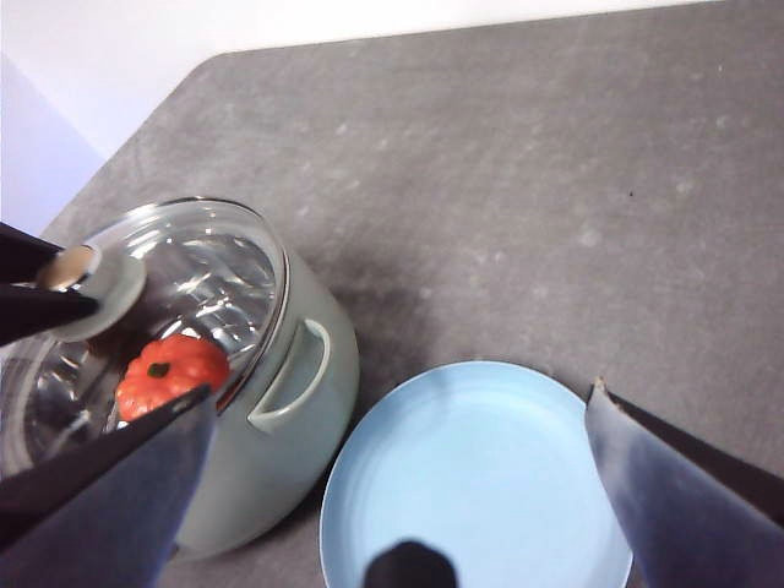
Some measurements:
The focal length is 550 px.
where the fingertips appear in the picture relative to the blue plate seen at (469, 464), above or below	above
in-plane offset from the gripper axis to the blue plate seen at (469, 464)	4.8 centimeters to the right, 18.0 centimeters down
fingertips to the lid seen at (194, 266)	38.0 centimeters
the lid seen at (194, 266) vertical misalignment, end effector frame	7.6 centimeters down
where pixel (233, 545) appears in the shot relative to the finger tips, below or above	below
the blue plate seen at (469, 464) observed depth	38.7 centimeters
